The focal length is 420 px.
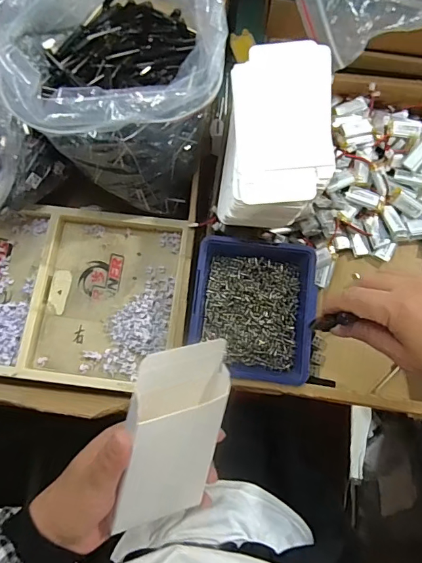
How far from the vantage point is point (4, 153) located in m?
0.445

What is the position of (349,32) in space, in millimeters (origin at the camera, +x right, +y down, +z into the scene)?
(136, -245, 394)

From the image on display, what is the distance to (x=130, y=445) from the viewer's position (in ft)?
0.868

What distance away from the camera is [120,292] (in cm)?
49.4

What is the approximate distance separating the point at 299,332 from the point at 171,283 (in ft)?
0.504

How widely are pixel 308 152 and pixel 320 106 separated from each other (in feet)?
0.175

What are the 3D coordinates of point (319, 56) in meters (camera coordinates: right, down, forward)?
(0.109, -0.228, 0.408)

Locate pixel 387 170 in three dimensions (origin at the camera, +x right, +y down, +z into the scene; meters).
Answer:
(0.206, -0.130, 0.483)

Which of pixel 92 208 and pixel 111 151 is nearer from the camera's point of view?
pixel 111 151

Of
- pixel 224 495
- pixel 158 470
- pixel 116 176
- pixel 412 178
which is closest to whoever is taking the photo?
pixel 158 470

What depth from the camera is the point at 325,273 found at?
0.472 m

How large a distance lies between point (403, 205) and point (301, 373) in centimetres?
23.2

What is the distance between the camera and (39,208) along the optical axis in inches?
19.67

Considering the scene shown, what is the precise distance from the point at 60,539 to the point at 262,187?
31.3cm

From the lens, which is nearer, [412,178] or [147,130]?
[147,130]

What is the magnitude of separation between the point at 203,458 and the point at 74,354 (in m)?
0.223

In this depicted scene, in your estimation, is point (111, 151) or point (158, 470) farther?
point (111, 151)

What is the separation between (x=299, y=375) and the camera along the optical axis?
0.429 metres

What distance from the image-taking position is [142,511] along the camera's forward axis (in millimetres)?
318

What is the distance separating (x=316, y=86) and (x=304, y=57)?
0.035 metres

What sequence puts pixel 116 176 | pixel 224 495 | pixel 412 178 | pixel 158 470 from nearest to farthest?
pixel 158 470 < pixel 224 495 < pixel 116 176 < pixel 412 178

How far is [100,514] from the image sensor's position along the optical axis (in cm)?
29.5

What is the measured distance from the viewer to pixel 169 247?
0.500 metres
